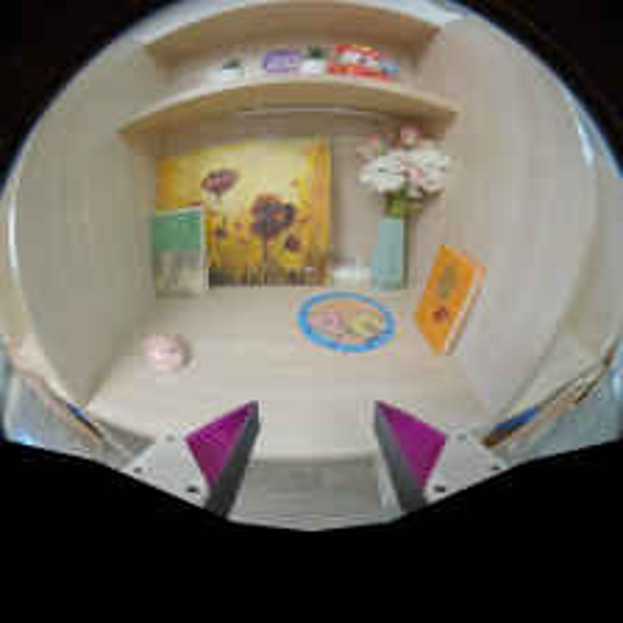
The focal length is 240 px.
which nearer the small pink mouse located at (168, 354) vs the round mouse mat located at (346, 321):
the small pink mouse
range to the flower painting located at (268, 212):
57.8 cm
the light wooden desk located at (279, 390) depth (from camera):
37.9 cm
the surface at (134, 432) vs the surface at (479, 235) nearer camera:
the surface at (134, 432)
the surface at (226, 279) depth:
64.5 cm
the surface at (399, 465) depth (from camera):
9.0 cm
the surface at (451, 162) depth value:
37.6 cm
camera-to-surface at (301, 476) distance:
88.9 cm
